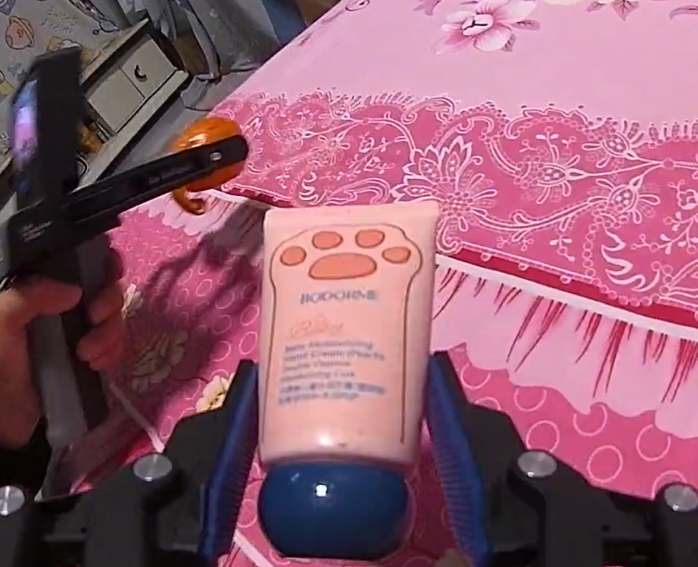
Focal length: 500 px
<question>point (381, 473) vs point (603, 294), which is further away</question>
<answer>point (603, 294)</answer>
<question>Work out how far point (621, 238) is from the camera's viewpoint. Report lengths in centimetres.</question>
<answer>22.4</answer>
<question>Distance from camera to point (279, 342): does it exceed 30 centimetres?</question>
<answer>no</answer>
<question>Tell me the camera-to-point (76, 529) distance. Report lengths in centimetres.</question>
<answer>6.8</answer>
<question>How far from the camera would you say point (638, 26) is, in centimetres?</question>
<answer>30.2</answer>
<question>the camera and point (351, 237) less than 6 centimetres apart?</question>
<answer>no</answer>
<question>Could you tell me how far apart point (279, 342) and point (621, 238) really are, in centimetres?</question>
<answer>19.1</answer>
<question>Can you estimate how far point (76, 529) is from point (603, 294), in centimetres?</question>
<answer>22.3</answer>
